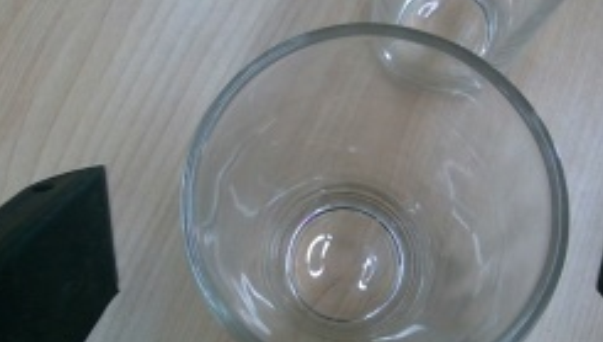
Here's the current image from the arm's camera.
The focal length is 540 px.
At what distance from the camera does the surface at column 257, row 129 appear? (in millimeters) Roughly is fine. The surface at column 257, row 129 sits about 106 millimetres away.
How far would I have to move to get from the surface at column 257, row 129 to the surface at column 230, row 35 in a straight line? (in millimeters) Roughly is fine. Straight line: 123 millimetres.
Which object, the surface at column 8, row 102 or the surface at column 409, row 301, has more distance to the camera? the surface at column 8, row 102
